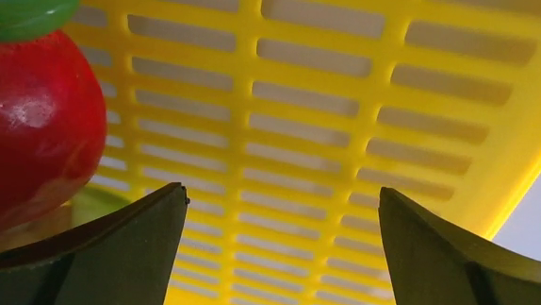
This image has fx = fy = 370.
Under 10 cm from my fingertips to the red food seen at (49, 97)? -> Yes
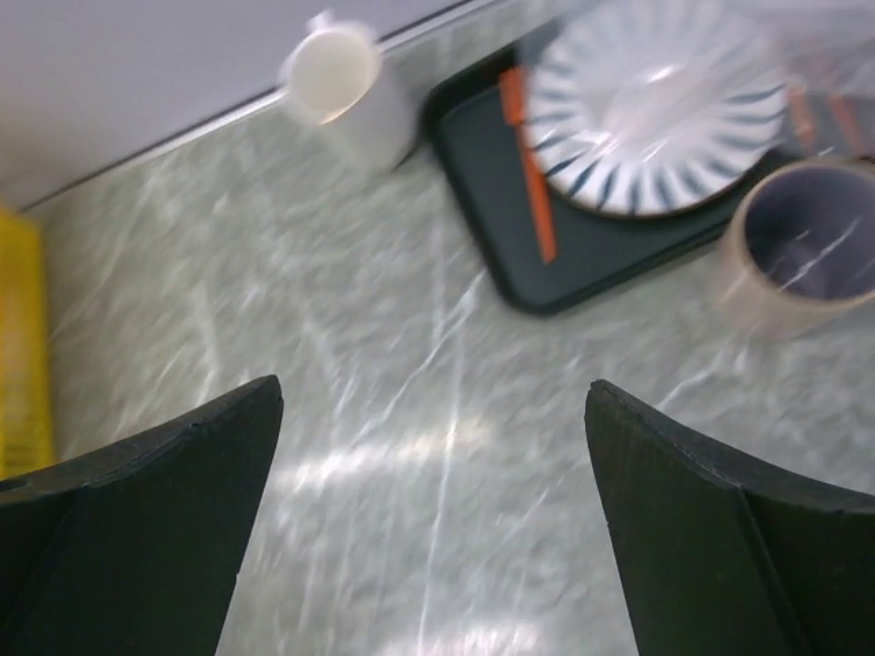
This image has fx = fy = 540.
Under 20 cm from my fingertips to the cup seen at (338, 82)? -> No
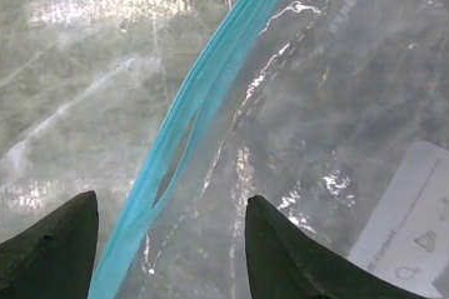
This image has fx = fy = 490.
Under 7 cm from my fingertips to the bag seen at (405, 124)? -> No
